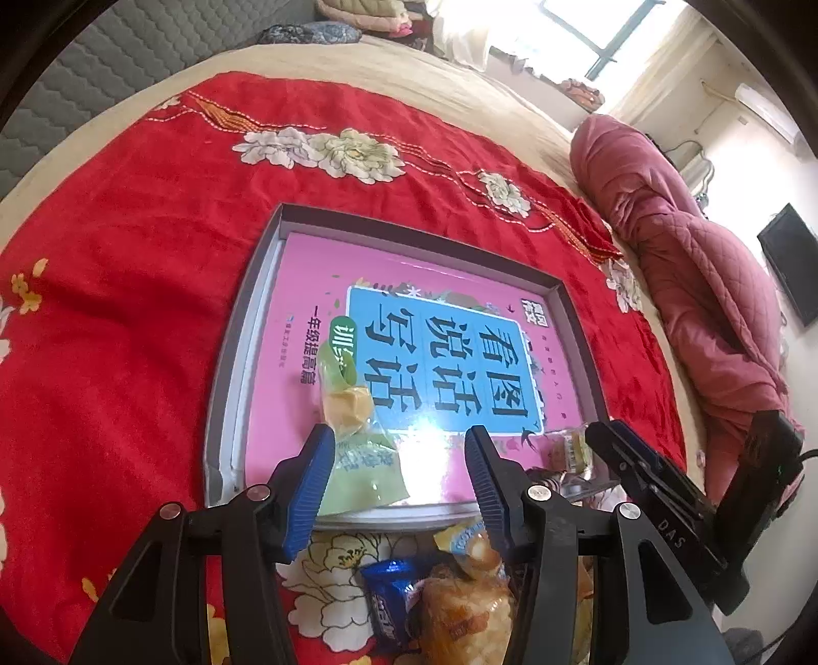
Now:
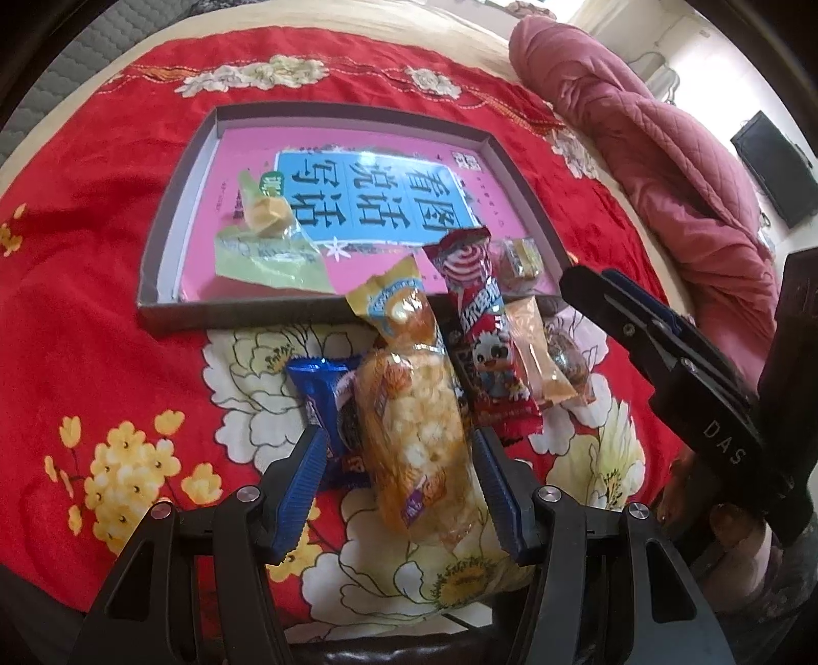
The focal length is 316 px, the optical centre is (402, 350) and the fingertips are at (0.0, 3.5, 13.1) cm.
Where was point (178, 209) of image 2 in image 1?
[237, 358]
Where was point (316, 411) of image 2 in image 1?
[386, 609]
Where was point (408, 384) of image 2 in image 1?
[484, 627]
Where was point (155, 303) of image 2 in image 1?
[221, 495]
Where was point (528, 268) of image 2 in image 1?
[580, 463]
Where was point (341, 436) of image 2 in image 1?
[406, 629]
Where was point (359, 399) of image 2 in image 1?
[429, 609]
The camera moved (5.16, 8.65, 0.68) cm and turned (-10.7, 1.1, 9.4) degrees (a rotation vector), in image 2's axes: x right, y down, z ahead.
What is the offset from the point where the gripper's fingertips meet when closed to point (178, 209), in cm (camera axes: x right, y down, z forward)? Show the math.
In image 1: (237, 358)
Lens distortion: too large to triangulate
Estimated depth ≈ 16.1 cm
Right of the camera ≈ -15.4 cm
Down from the camera ≈ -9.7 cm
Offset = (right, down, depth) − fingertips = (-15.4, -9.7, 16.1) − (0.0, 3.5, 13.1) = (-15.4, -13.2, 3.0) cm
Between the fingers? no
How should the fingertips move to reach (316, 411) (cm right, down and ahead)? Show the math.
In image 1: (386, 609)
Lens distortion: too large to triangulate
Estimated depth ≈ 14.9 cm
Right of the camera ≈ -4.2 cm
Down from the camera ≈ 3.0 cm
Offset = (right, down, depth) − fingertips = (-4.2, 3.0, 14.9) − (0.0, 3.5, 13.1) = (-4.2, -0.5, 1.8) cm
Between the fingers? no
